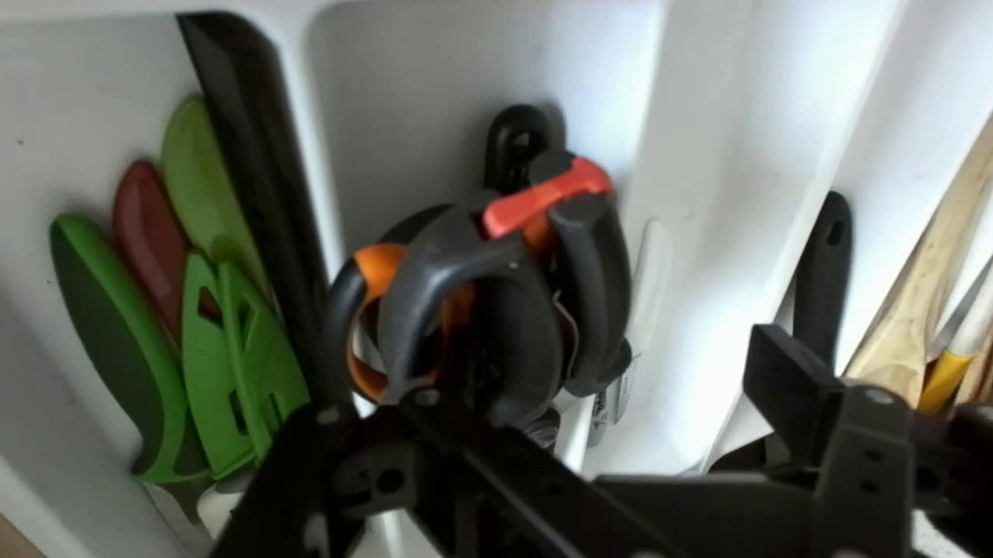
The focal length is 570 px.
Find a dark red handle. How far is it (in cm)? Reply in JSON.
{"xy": [151, 232], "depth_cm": 15.2}
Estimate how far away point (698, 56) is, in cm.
21.2
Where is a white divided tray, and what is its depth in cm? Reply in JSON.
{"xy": [706, 117], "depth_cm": 22.9}
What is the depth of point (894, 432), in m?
0.100
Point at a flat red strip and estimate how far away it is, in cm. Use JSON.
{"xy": [546, 201], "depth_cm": 13.0}
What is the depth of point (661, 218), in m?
0.252
